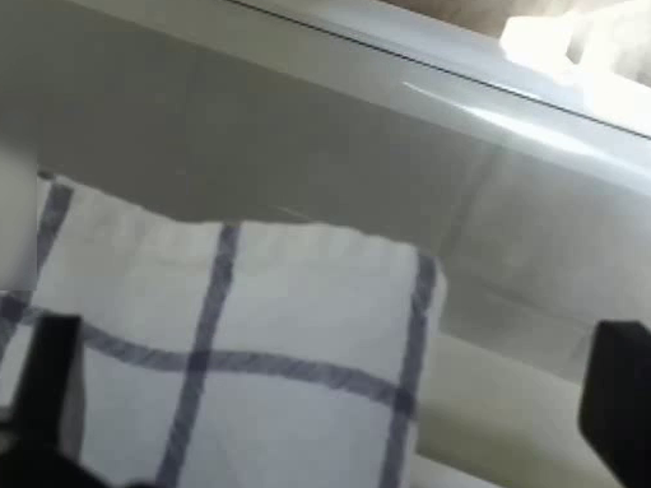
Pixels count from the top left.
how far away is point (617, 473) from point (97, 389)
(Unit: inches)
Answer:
They're about 3.6 inches apart.
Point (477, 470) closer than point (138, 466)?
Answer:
no
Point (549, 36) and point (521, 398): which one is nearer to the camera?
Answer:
point (521, 398)
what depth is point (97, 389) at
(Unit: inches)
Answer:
6.8 inches from the camera.
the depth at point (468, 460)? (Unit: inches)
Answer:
Estimated at 8.2 inches.
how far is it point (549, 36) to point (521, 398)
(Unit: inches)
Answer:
I'd say 31.9 inches.
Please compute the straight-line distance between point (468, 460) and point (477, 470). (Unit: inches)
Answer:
approx 0.1 inches
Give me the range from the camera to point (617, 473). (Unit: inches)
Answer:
Around 6.3 inches.
